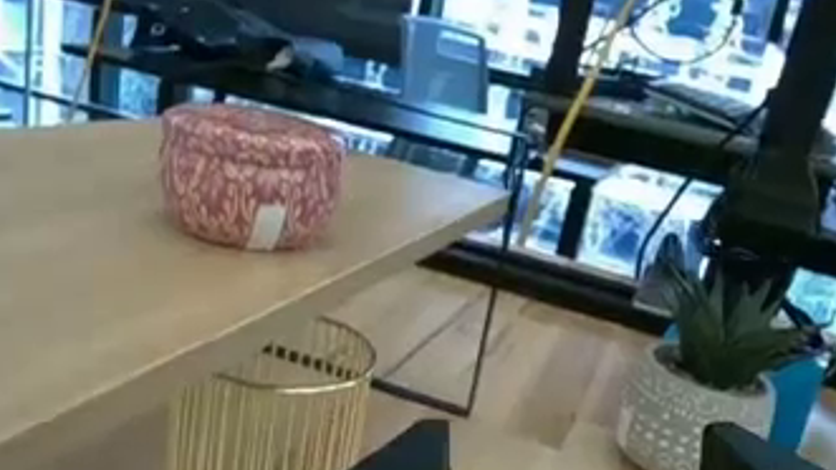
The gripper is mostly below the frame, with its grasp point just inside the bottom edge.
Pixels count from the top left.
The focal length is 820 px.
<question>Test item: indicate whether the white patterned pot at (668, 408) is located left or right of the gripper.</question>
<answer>Confirmed: right.</answer>
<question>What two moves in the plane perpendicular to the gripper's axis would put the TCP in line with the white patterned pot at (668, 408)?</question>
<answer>Move 3.3 inches to the right and 6.3 inches down.</answer>
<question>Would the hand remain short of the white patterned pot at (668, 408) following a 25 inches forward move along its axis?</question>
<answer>No.</answer>
